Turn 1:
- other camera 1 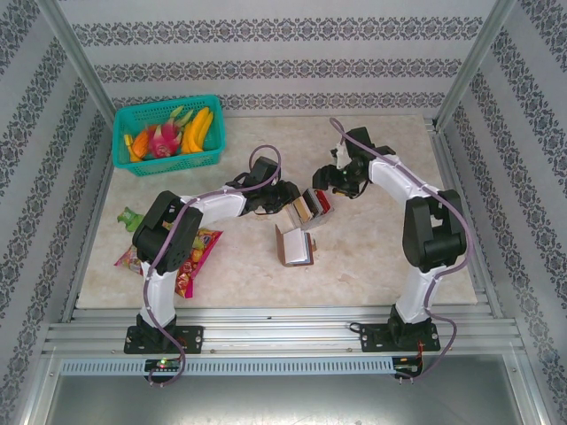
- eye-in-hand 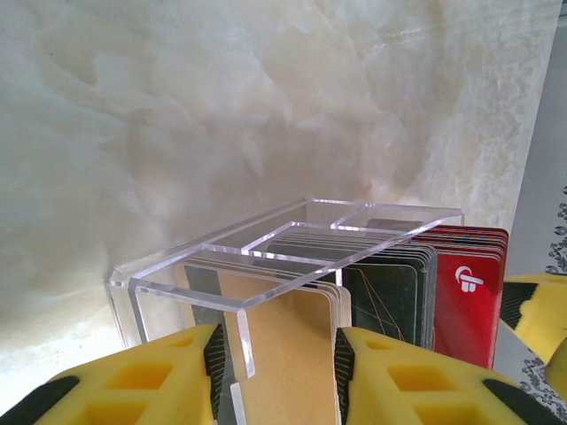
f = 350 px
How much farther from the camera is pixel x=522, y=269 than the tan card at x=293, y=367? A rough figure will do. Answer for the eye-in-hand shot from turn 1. approx. 42 cm
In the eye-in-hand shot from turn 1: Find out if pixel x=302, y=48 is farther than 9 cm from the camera yes
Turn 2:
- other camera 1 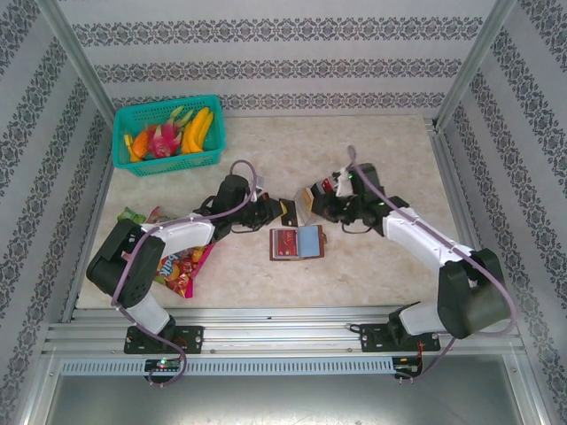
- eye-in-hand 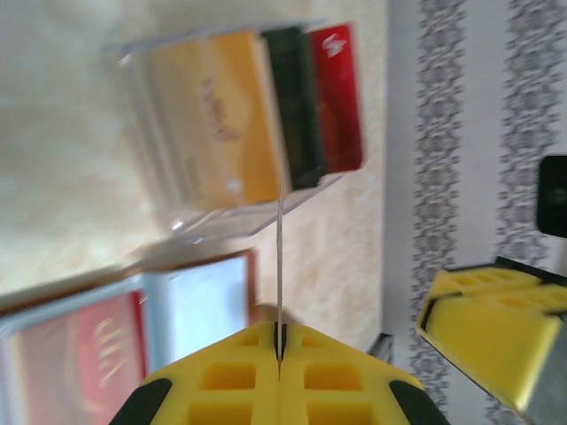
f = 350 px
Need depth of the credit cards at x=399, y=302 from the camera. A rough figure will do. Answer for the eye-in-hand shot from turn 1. approx. 11 cm
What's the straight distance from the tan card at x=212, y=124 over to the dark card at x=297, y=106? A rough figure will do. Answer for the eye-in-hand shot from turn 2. approx. 5 cm
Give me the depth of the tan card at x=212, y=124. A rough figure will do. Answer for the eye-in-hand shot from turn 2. approx. 18 cm
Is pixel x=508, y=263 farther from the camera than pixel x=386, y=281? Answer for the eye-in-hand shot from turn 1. yes
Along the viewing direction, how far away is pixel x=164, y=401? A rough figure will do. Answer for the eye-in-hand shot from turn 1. approx. 6 cm
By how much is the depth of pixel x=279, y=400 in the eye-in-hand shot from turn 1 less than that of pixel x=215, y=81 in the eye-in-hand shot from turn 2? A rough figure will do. 6 cm
